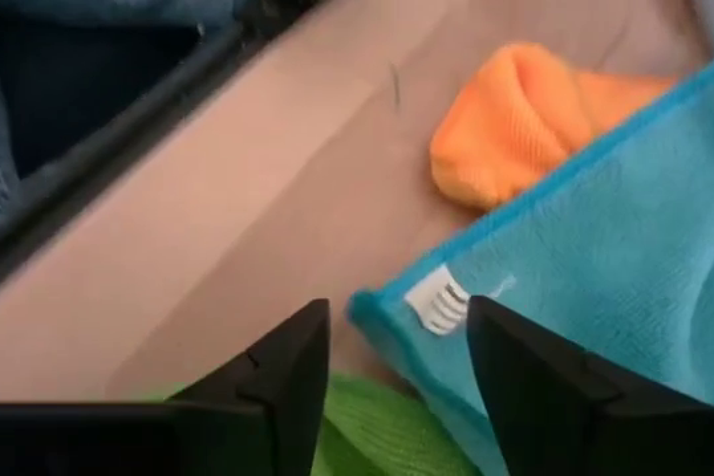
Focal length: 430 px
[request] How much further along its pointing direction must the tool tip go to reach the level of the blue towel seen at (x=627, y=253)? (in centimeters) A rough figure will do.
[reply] About 2 centimeters.
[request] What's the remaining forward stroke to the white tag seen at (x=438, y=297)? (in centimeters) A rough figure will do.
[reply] About 1 centimeter.
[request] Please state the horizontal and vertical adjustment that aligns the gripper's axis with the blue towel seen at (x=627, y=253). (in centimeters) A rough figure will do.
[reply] 7 centimeters right / 1 centimeter up.
